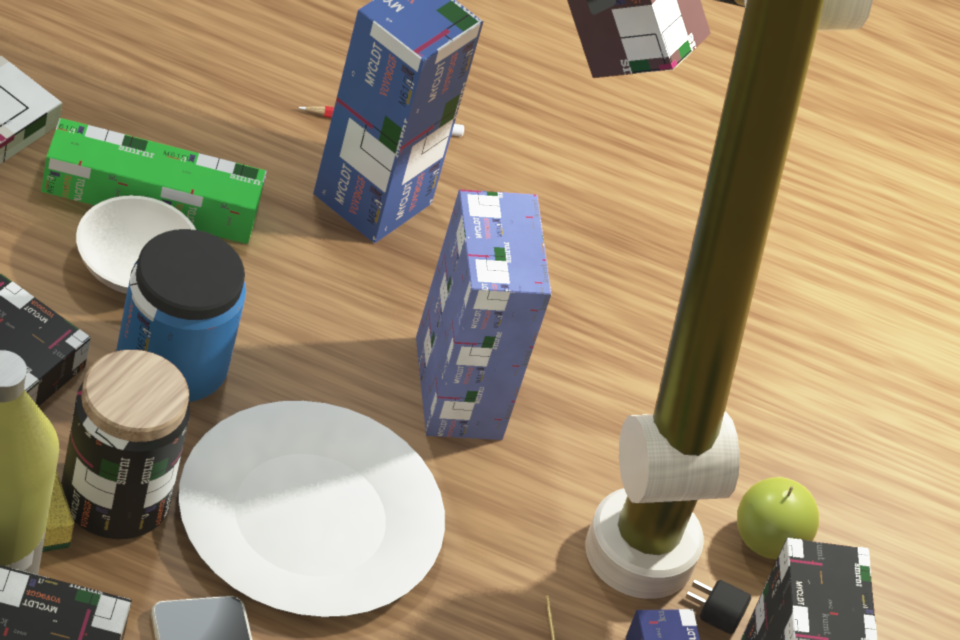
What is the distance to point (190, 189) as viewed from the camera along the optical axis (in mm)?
2578

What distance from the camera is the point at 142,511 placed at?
7.775 feet

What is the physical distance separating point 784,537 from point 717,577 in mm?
61

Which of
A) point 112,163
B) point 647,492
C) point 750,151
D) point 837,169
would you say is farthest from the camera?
point 837,169

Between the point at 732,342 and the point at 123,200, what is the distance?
54.1 cm

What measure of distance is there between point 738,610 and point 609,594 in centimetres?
9.8

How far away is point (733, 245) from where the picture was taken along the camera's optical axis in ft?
7.393

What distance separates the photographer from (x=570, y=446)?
254.1cm

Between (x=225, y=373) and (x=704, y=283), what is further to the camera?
(x=225, y=373)

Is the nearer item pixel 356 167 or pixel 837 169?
pixel 356 167

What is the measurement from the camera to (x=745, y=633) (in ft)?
7.842

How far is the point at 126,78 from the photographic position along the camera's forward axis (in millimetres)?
2702

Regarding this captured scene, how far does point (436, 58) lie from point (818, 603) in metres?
0.528

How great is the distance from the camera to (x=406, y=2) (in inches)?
99.19

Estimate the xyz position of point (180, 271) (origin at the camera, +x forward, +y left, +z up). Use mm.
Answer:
(2426, 222, 36)

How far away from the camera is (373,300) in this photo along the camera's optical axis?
8.525 ft

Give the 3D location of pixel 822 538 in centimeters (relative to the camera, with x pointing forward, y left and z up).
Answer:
(253.3, -26.5, -16.9)
